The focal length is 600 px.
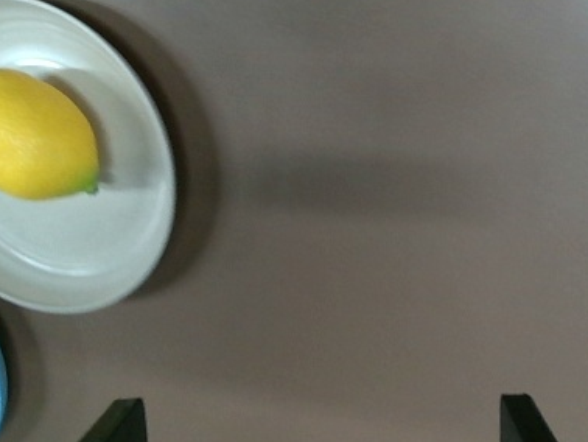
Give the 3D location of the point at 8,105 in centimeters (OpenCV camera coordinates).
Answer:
(-14.9, -6.1, 33.1)

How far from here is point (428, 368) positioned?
1.197 feet

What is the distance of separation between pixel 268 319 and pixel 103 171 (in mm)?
137

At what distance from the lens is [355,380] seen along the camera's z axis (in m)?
0.386

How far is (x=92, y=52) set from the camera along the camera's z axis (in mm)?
349

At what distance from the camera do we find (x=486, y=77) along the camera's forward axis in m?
0.293

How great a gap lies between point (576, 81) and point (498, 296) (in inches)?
4.95

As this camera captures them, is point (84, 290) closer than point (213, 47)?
No

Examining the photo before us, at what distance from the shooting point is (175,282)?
405 millimetres

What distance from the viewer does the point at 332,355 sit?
1.262 feet

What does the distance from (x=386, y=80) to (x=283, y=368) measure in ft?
0.653

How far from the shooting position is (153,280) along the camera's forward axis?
1.345 feet

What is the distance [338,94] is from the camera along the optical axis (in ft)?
1.057

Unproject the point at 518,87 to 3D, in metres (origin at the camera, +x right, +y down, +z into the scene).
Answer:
(0.113, -0.067, 0.289)

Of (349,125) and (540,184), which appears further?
(349,125)

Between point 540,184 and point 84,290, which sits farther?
point 84,290

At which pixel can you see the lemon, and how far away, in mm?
(21, 133), 331 mm

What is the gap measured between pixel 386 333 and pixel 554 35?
0.195 m
